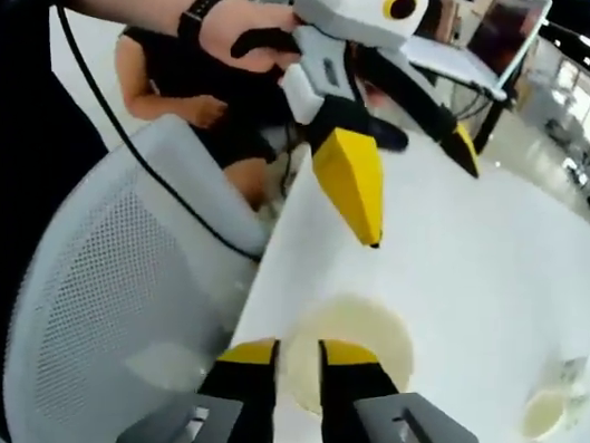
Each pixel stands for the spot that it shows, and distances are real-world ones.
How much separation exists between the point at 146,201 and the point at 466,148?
0.27 meters

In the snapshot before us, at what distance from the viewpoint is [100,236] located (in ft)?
0.46

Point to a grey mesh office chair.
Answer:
(117,299)

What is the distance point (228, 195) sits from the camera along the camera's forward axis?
0.767ft

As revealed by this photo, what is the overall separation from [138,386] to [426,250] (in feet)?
1.14

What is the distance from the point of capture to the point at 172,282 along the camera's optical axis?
0.644 feet

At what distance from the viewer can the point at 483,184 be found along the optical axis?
12.75 inches

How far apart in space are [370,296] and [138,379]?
248mm

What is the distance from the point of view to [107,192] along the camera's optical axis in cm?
14.0

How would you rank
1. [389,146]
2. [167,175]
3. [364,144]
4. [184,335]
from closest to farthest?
[364,144] < [167,175] < [184,335] < [389,146]

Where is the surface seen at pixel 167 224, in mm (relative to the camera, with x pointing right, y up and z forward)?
(-112, -2, 188)

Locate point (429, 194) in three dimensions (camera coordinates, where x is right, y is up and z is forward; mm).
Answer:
(195, 41, 304)

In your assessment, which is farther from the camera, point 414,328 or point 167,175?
point 414,328

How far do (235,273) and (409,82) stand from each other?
0.25 meters

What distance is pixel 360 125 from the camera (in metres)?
0.10

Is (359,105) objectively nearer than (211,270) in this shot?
Yes

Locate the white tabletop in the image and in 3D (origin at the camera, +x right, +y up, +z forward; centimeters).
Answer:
(485, 254), at (26.3, -4.1, 24.6)

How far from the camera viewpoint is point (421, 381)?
0.557 ft

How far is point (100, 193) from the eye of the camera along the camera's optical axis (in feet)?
0.44
